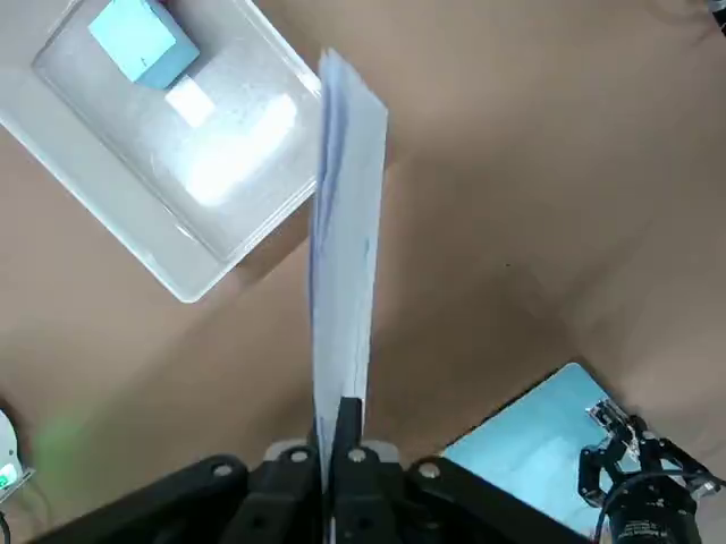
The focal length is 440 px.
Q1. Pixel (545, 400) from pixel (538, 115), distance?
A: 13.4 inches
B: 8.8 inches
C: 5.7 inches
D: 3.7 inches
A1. A

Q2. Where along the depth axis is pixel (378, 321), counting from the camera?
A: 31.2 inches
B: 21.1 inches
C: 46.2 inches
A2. B

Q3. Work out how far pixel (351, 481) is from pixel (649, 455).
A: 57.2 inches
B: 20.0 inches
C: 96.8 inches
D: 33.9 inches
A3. B

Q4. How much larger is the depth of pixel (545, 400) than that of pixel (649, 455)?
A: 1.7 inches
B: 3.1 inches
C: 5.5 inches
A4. B

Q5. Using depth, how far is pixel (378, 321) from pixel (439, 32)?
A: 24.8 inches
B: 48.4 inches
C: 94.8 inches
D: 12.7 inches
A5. D

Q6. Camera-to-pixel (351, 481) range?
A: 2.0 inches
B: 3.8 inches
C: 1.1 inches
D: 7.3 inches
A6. B

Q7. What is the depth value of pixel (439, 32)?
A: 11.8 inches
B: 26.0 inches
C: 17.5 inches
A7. C

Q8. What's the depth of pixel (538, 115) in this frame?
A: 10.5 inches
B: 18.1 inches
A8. B

